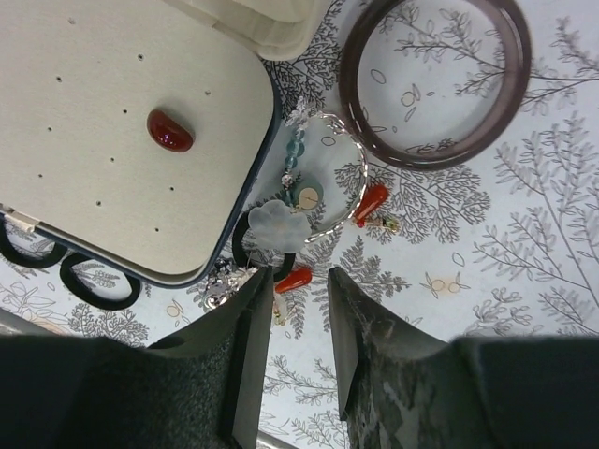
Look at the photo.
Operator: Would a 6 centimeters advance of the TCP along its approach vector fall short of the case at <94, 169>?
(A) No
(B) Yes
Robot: (A)
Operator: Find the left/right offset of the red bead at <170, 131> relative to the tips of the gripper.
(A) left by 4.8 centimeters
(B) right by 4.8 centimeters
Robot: (A)
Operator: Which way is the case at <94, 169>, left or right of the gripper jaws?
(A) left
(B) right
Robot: (A)
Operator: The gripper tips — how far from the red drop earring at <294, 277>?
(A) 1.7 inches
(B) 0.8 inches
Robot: (A)
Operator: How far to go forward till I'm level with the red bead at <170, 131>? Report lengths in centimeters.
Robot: 3.1 centimeters
